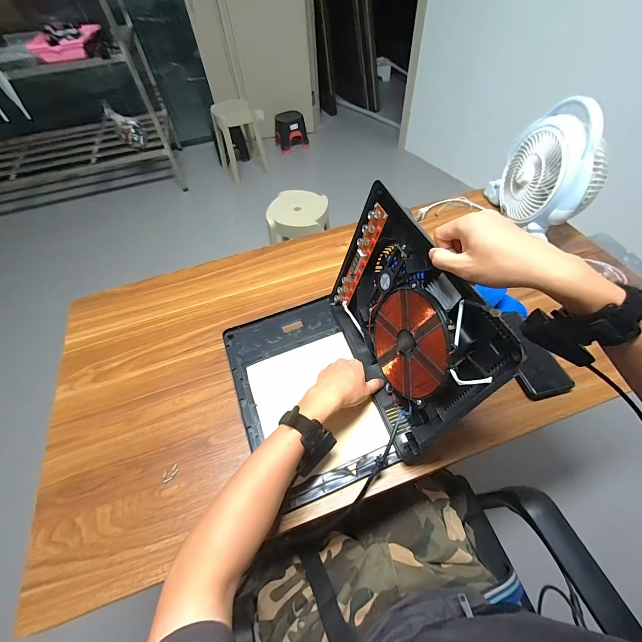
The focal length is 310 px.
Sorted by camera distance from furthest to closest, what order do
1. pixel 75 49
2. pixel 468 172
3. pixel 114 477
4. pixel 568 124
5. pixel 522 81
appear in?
pixel 468 172 → pixel 75 49 → pixel 522 81 → pixel 568 124 → pixel 114 477

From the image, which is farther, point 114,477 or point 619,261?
point 619,261

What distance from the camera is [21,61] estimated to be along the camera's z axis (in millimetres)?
1736

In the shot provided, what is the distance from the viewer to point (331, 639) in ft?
1.505

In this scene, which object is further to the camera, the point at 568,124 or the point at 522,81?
the point at 522,81

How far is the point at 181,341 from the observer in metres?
0.636

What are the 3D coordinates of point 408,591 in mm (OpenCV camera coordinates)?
(144, 443, 511)

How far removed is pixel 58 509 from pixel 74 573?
0.308ft

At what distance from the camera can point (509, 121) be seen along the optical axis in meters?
1.596

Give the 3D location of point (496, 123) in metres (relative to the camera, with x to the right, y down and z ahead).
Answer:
(0.955, -1.073, 1.693)

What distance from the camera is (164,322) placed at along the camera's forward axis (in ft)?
2.204

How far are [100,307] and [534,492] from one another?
91.7cm

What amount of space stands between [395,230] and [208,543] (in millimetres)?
467

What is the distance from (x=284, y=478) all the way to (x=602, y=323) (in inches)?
14.21

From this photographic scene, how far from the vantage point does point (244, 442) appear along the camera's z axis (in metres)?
0.510

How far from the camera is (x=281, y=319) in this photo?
0.649 metres

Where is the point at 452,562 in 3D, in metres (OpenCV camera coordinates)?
(0.225, 0.414, 0.534)

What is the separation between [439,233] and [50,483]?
682 millimetres

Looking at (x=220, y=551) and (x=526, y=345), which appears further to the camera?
(x=526, y=345)

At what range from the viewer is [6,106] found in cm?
170.6

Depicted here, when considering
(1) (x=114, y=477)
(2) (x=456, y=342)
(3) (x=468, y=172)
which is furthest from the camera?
(3) (x=468, y=172)

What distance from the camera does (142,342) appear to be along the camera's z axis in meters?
0.644

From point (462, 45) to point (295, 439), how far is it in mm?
2416
